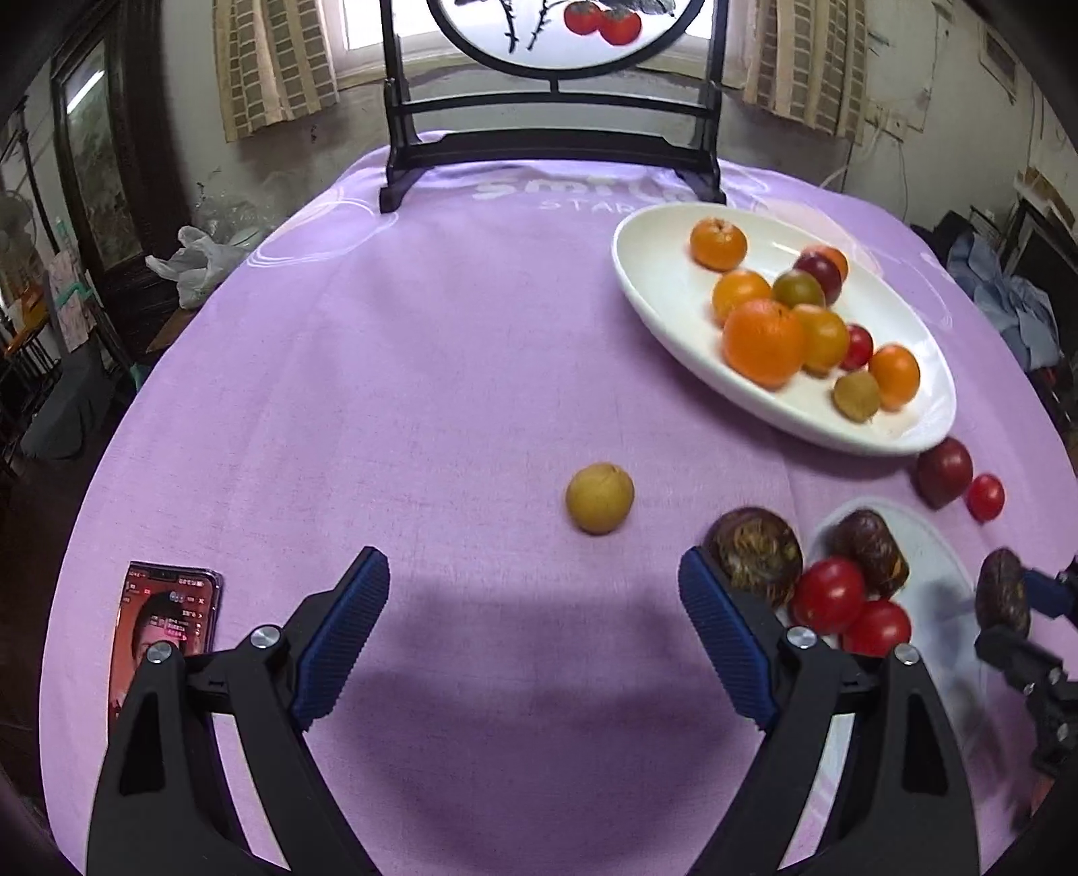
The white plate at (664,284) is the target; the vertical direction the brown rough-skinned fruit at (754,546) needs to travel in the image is up.
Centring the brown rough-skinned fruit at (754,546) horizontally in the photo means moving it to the left.
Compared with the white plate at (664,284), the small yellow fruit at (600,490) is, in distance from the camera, closer.
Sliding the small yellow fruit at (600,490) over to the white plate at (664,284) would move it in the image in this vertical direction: up.
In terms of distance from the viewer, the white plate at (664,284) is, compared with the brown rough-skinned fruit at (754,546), farther.
